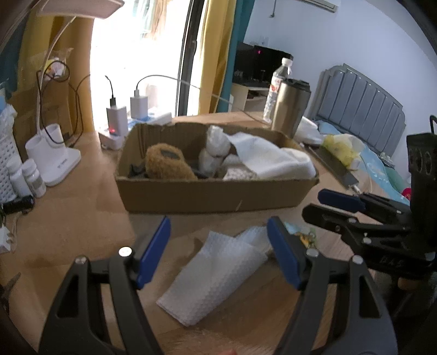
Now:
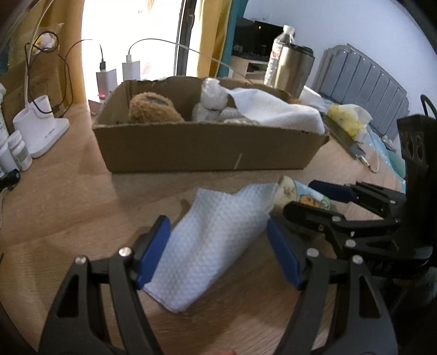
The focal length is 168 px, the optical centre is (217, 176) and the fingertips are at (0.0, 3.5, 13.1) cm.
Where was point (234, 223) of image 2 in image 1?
[237, 261]
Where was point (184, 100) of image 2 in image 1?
[190, 142]
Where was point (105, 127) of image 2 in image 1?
[127, 180]
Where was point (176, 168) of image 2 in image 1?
[186, 211]
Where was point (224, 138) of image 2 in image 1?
[227, 190]
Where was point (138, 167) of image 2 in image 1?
[153, 209]
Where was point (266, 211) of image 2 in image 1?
[264, 252]
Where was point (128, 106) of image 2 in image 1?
[143, 155]
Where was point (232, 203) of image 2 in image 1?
[236, 245]
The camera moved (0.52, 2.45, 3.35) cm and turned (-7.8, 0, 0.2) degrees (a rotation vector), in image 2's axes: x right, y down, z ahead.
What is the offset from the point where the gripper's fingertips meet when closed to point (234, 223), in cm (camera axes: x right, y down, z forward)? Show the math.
Same point in image 1: (237, 261)
Lens distortion: too large to triangulate
Depth ~ 11.8 cm
Right of the camera = (x - centre x) * depth / focal length = (234 - 217) * 11.8 / 168 = 1.2 cm
Down from the camera = (y - centre y) * depth / focal length = (223 - 176) * 11.8 / 168 = 3.3 cm
Offset = (right, down, depth) - fingertips = (1.2, 3.3, 11.8) - (0.0, 3.5, 13.1) = (1.2, -0.2, -1.3) cm
Would closing now pinch that exact spot? yes
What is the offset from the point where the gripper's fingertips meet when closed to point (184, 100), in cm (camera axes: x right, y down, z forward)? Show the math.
Same point in image 1: (190, 142)
Lens distortion: too large to triangulate
Depth ~ 23.0 cm
Right of the camera ~ -4.9 cm
Down from the camera ~ -11.4 cm
Offset = (right, down, depth) - fingertips = (-4.9, -11.4, 23.0) - (0.0, 3.5, 13.1) = (-4.9, -14.9, 9.9) cm
Would closing now pinch that exact spot? no
